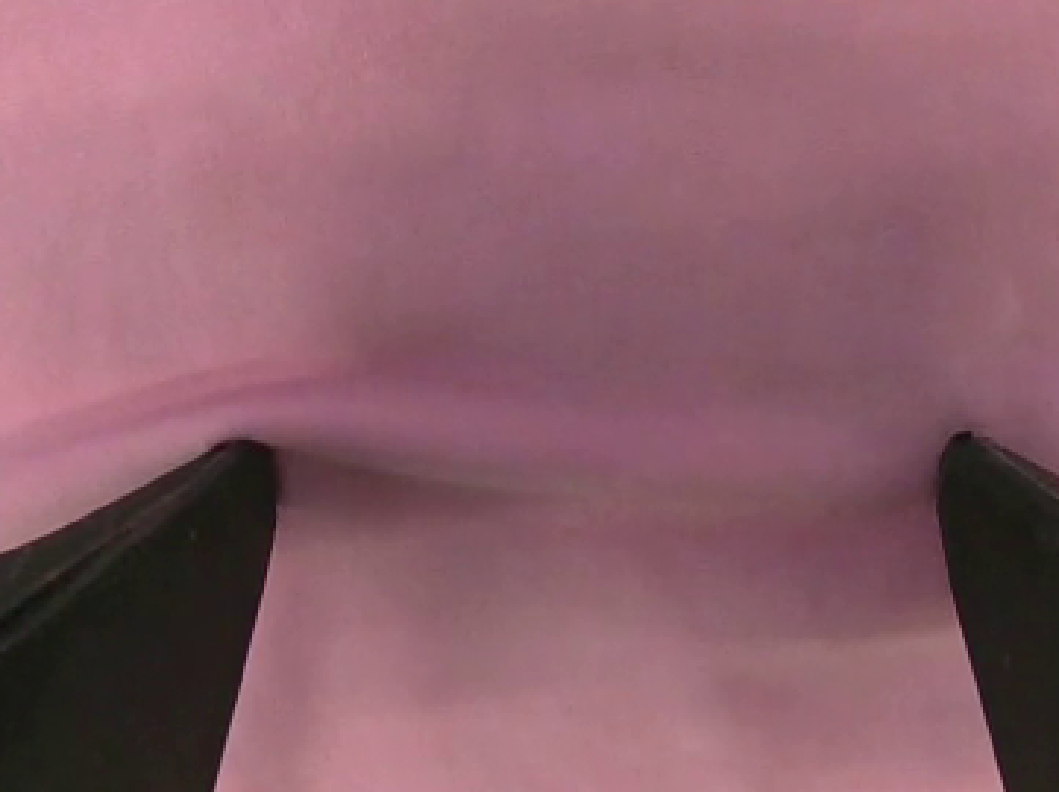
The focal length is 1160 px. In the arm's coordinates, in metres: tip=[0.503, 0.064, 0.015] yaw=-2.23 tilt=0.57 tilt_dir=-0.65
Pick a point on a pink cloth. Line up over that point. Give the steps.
Pink cloth: at (614, 74)
Going straight down, the gripper lands at: (605, 467)
Gap right in the picture ≈ 0.001 m
Gap up in the picture ≈ 0.050 m
Picture right, in the arm's axes = (cos(yaw), sin(yaw)) = (cos(-2.23), sin(-2.23)) = (-0.612, -0.790)
Picture up, in the arm's axes = (-sin(yaw), cos(yaw)) = (0.790, -0.612)
Move = gap right × picture right + gap up × picture up = 0.001 × (-0.612, -0.790) + 0.050 × (0.790, -0.612) = (0.039, -0.031) m
Target = tip + move = (0.503, 0.064) + (0.039, -0.031) = (0.542, 0.033) m
Distance to move = √(0.039² + (-0.031)²) = 0.050 m
Lined up before moving (within 0.02 m)? 0.050 ≥ 0.02, so no
